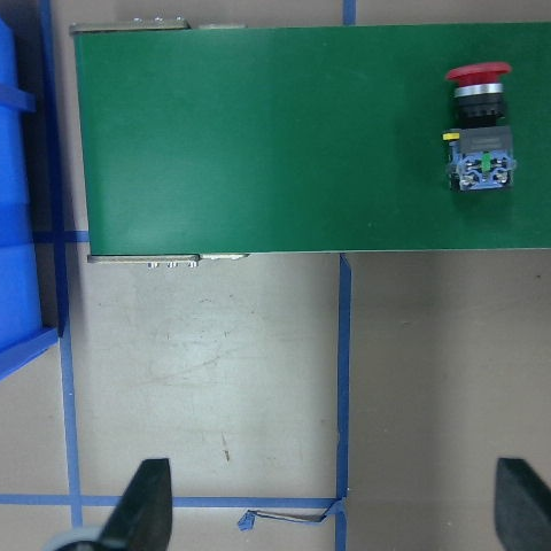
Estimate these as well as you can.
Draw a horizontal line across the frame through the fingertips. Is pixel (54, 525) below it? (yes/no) yes
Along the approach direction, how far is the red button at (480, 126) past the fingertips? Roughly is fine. 20 cm
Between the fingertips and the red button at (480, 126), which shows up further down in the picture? the fingertips
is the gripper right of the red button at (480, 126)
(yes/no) no
